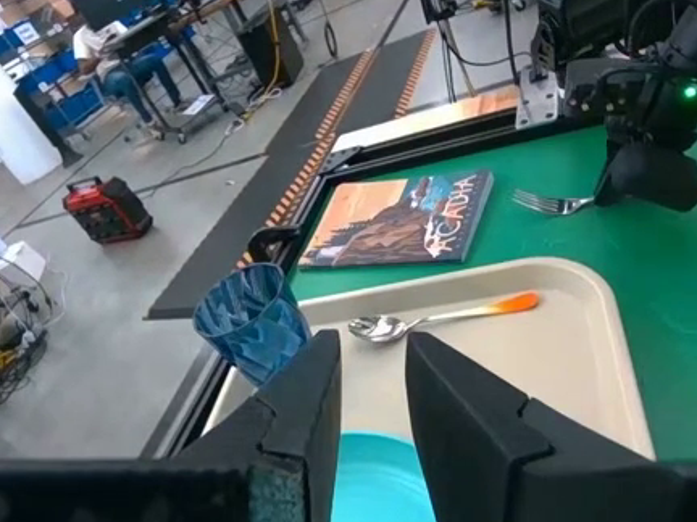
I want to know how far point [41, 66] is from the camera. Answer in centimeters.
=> 517.3 centimeters
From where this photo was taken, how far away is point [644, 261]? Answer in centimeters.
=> 53.0 centimeters
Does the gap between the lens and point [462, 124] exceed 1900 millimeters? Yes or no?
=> no
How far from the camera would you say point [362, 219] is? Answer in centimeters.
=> 83.0 centimeters
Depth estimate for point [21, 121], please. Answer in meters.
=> 5.231 meters
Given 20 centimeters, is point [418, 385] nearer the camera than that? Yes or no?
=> yes
